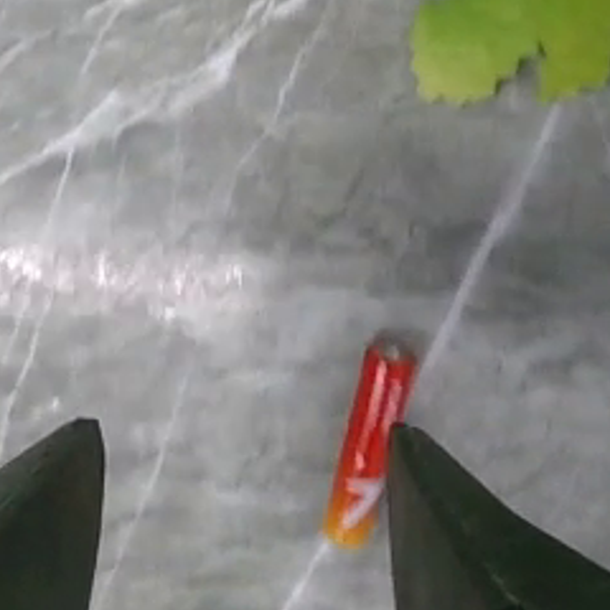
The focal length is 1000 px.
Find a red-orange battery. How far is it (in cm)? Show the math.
Pixel: (390, 362)
Edge pixels: (345, 544), (396, 339)
Span in the image = sqrt((396 - 345)^2 + (544 - 339)^2) = 211 px
Physical span: about 4.4 cm
Depth = focal length * physical span / span in the image = 1000 * 4.4 / 211 = 20.9 cm
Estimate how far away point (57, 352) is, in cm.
21.0
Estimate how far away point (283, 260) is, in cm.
19.4
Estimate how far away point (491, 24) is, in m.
0.167
